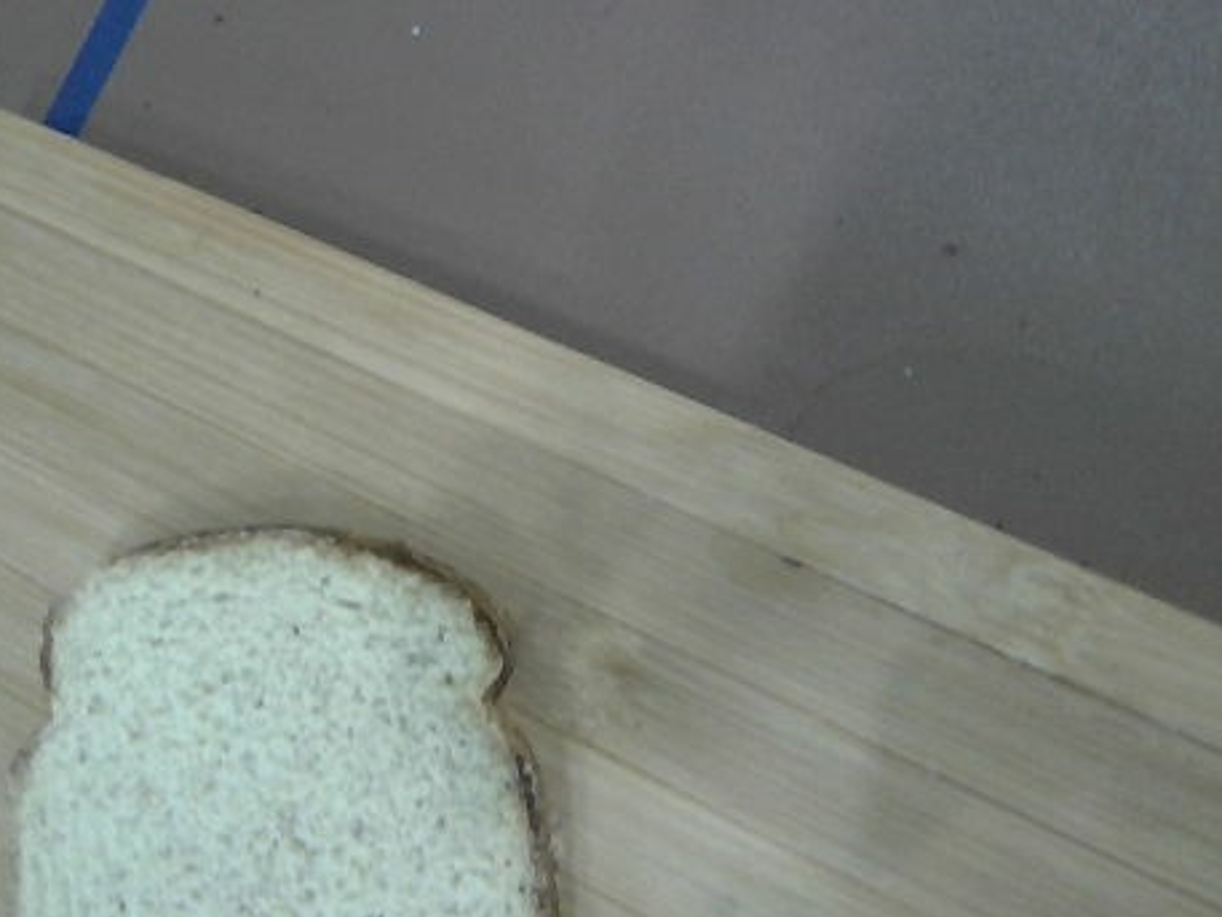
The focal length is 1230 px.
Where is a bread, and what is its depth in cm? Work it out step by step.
Pixel: (284, 832)
Endpoints: (22, 788), (533, 788)
Apparent size = 533 - 22 = 511 px
True size: about 9.9 cm
Distance from the camera = focal length * true size / apparent size = 1230 * 9.9 / 511 = 23.8 cm
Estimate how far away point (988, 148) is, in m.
0.23
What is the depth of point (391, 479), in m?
0.24
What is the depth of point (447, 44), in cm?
25.8
